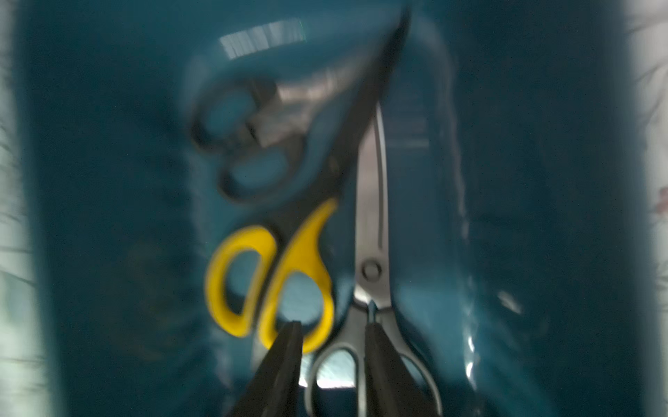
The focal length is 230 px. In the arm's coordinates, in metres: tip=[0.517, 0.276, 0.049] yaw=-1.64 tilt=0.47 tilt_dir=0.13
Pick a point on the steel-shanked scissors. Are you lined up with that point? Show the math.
Steel-shanked scissors: pixel (372, 291)
Going straight down, the gripper lands at: (338, 304)
Gap right in the image ≈ 0.019 m
Gap up in the image ≈ 0.007 m
Image right, in the arm's axes = (cos(yaw), sin(yaw)) = (cos(-1.64), sin(-1.64)) = (-0.069, -0.998)
Image up, in the arm's axes = (-sin(yaw), cos(yaw)) = (0.998, -0.069)
Move = gap right * image right + gap up * image up = 0.019 * (-0.069, -0.998) + 0.007 * (0.998, -0.069) = (0.006, -0.019) m
Goal = tip + move = (0.517, 0.276) + (0.006, -0.019) = (0.523, 0.257) m
Distance to move = sqrt(0.006^2 + (-0.019)^2) = 0.01992 m
Lined up (within 0.02 m)? 0.01992 < 0.02, so yes
